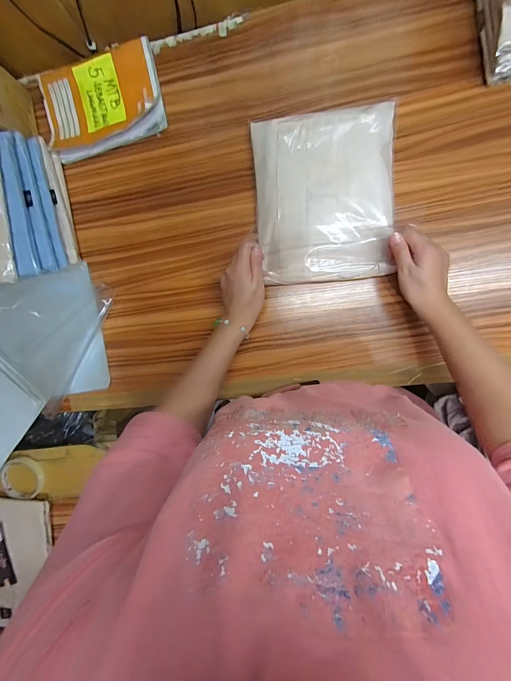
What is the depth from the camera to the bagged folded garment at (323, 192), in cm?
45.0
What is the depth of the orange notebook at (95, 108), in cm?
50.8
